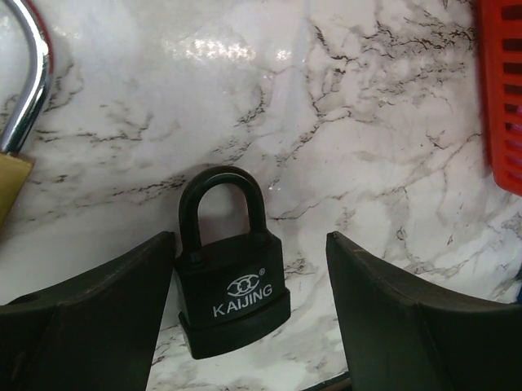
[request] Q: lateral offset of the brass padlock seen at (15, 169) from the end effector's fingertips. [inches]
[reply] 3.0 in left to line up with the brass padlock seen at (15, 169).
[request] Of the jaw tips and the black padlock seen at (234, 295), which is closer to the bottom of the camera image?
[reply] The black padlock seen at (234, 295) is nearer the bottom of the camera image than the jaw tips.
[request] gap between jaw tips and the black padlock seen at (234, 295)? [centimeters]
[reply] About 2.7 cm straight-line.
